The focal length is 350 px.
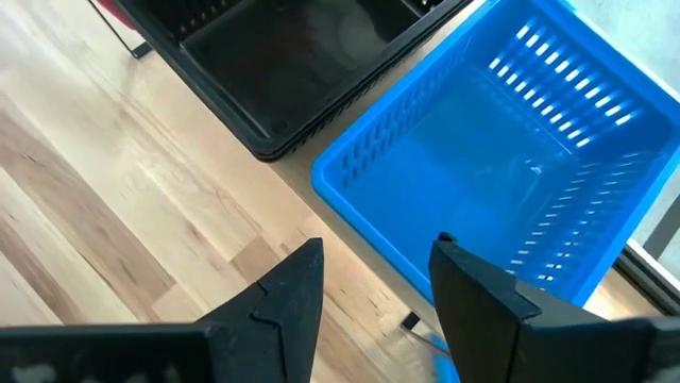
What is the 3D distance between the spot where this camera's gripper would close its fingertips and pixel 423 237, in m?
0.095

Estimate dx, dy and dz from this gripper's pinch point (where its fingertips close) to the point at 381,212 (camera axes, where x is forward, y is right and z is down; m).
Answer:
(0.088, 0.011, -0.008)

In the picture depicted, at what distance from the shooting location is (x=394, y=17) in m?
0.227

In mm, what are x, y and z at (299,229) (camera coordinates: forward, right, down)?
(339, -45, 36)

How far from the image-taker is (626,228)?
17.0cm

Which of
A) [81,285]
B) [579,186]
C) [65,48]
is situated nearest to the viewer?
[579,186]

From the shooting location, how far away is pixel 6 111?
0.329 meters

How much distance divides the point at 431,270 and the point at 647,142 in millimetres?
171

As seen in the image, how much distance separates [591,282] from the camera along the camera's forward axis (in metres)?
0.162

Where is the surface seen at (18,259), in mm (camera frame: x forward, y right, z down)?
(302, -288, 58)

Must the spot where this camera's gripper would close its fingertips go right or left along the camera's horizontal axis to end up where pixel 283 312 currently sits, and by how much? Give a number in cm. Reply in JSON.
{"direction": "left", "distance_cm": 2.1}

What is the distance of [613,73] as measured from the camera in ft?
0.591

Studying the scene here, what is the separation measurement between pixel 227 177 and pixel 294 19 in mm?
176

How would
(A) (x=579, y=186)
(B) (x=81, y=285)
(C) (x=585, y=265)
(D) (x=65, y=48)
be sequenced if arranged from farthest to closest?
(D) (x=65, y=48) > (B) (x=81, y=285) > (A) (x=579, y=186) > (C) (x=585, y=265)

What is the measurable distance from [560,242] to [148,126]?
36.4 cm

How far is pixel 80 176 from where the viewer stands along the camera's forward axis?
32.4cm

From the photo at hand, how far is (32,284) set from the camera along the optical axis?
298 mm

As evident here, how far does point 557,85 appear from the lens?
202 mm

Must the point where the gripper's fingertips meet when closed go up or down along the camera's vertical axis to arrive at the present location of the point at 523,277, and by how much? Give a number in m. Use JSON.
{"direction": "down", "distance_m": 0.029}

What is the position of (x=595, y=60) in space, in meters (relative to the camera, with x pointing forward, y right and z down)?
(0.181, 0.133, -0.070)

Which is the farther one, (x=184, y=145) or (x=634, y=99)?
(x=184, y=145)

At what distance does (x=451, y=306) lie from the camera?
0.088 meters

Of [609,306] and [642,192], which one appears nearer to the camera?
[642,192]

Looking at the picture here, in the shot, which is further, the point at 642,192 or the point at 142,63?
the point at 142,63

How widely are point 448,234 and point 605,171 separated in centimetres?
10.2

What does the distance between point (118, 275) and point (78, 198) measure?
0.273ft

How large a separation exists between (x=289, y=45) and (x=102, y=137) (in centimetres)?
23.8
